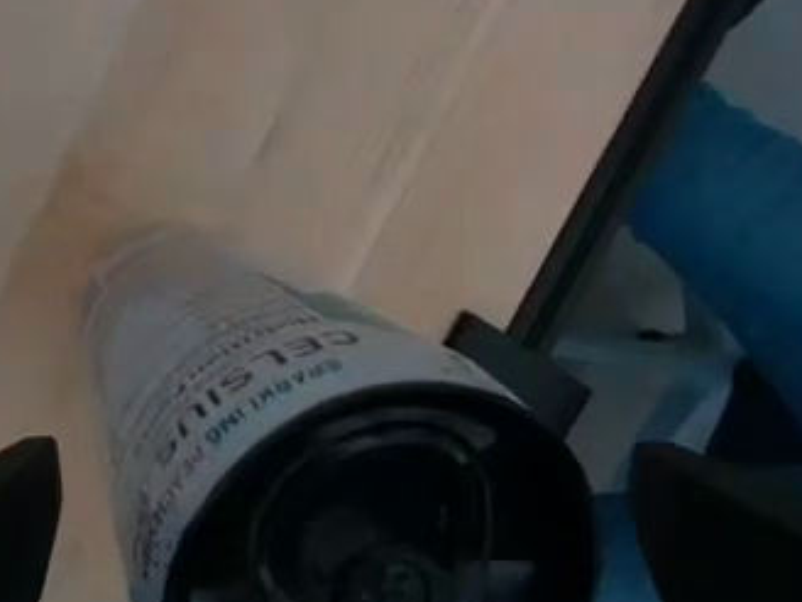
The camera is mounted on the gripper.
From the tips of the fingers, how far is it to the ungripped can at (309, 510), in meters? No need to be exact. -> It measures 0.02 m.
